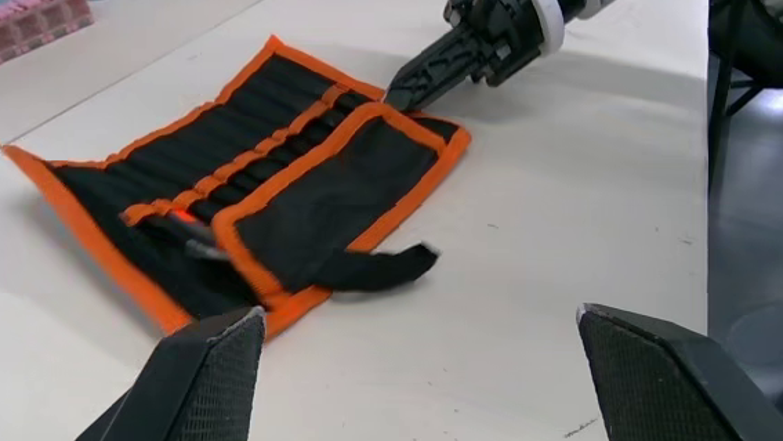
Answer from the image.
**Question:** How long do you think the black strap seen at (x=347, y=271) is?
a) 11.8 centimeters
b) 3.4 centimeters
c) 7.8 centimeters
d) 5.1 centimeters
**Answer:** d)

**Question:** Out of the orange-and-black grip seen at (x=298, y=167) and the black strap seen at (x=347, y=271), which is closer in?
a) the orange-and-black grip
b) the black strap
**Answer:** b)

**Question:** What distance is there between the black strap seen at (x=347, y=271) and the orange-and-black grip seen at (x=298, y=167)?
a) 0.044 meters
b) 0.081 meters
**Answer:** b)

